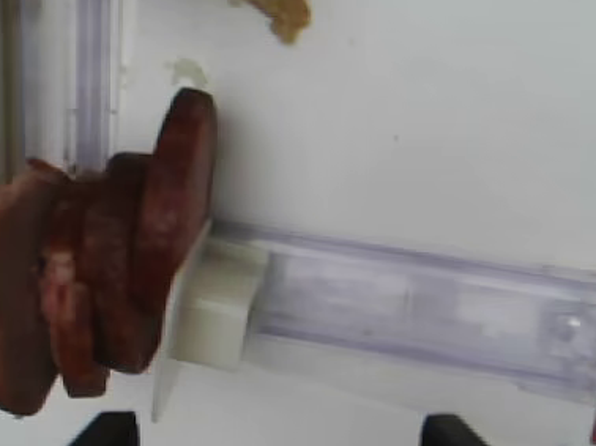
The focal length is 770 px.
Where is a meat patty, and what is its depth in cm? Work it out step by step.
Position in the image: (5, 339)
Edges: (1, 407), (16, 178)
Size in the image = sqrt((16 - 1)**2 + (407 - 178)**2) = 229 px
Physical size ~ 5.4 cm
Depth = focal length * physical size / size in the image = 770 * 5.4 / 229 = 18.2 cm
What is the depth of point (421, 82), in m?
0.208
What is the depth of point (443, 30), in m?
0.204
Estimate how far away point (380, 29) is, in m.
0.206
